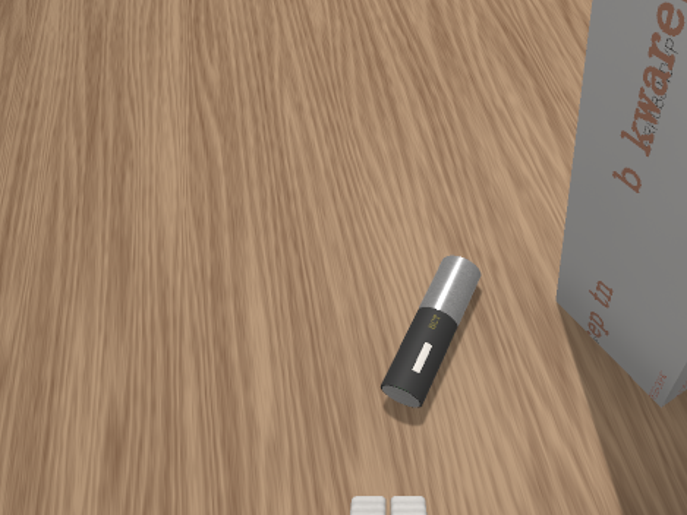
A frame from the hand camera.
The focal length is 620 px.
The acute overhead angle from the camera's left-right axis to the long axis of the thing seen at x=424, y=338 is 63 deg.
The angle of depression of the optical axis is 52 deg.
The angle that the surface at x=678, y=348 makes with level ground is 90 deg.
